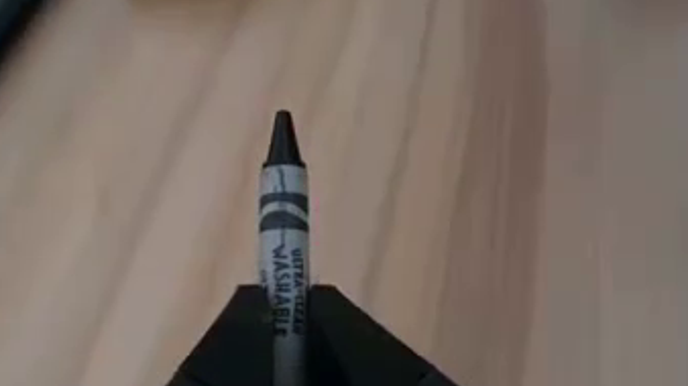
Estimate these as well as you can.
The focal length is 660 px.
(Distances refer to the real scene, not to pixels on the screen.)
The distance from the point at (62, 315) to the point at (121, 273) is 2.7 cm.
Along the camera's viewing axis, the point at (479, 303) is 22.0 cm out.
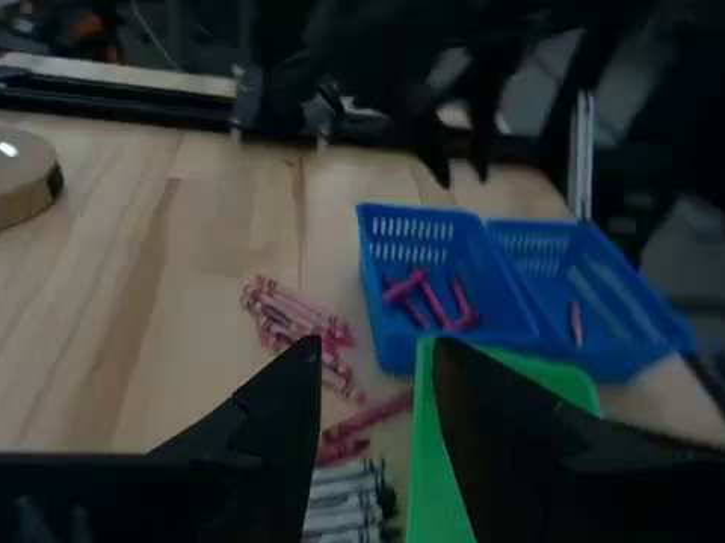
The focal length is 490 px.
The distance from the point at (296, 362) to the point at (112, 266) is 36.1 cm.
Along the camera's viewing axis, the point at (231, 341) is 35.7 cm out.
